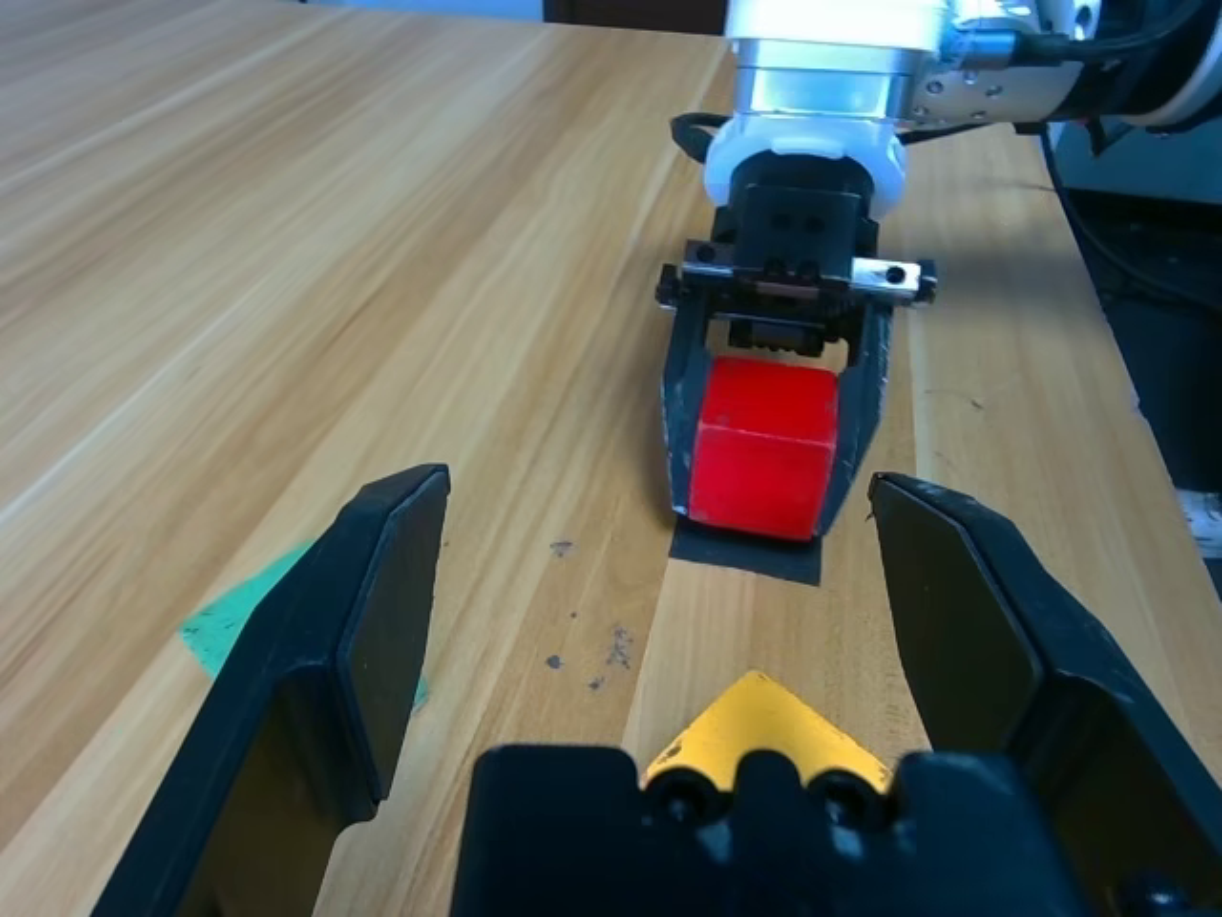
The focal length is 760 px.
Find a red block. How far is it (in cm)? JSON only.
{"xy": [766, 434], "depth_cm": 22.2}
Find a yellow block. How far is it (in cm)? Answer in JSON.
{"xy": [757, 715], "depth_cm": 15.8}
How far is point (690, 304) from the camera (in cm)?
26.2
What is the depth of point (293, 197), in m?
0.433
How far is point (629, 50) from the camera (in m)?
0.641
